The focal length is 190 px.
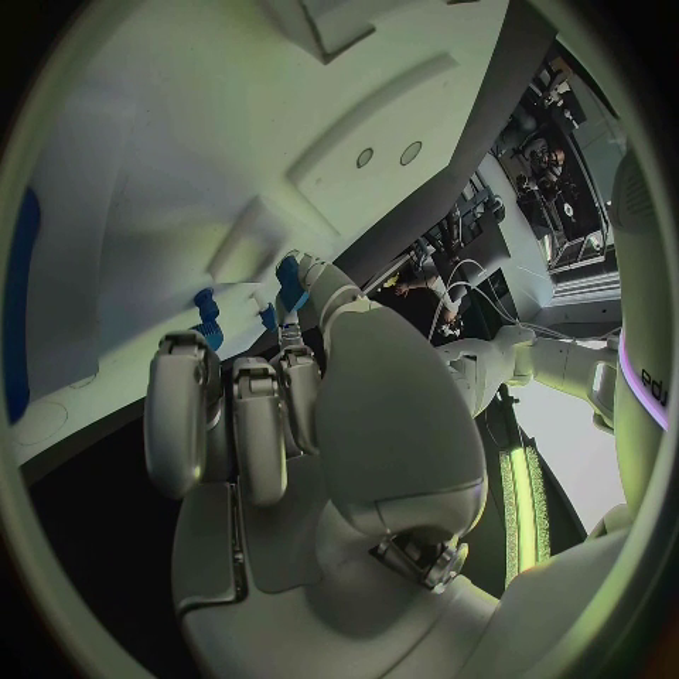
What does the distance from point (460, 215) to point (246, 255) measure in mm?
1439

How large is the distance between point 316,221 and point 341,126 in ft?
0.22

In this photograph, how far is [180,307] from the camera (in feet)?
0.34

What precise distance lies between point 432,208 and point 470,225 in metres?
1.12

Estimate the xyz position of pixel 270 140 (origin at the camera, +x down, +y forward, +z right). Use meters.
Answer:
(-0.068, 0.061, -0.027)

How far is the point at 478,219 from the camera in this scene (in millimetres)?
1015

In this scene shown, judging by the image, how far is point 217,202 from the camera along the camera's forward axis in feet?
0.22

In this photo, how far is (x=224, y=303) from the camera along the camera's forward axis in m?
0.14

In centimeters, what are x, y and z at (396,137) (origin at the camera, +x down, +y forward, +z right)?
(-10.1, 9.0, 3.8)

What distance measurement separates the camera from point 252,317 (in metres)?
0.21

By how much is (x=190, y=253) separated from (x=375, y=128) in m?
0.11

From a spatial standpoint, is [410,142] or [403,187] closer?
[410,142]

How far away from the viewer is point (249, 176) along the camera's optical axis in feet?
0.23

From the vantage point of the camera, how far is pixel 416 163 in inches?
5.14

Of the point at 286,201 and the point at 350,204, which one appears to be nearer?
the point at 286,201

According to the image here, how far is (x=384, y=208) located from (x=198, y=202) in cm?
18.3

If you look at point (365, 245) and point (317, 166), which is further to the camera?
point (365, 245)

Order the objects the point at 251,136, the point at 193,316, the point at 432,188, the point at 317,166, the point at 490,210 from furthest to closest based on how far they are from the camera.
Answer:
the point at 490,210 > the point at 432,188 > the point at 193,316 > the point at 317,166 > the point at 251,136

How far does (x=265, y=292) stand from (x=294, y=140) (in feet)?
0.42

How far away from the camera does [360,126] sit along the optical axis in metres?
0.07

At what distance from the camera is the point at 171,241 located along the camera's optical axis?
0.208 ft

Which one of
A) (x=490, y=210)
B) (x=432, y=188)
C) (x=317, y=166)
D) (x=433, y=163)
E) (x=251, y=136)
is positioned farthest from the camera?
(x=490, y=210)

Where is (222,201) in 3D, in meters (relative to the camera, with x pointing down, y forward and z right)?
(-0.051, 0.070, -0.052)
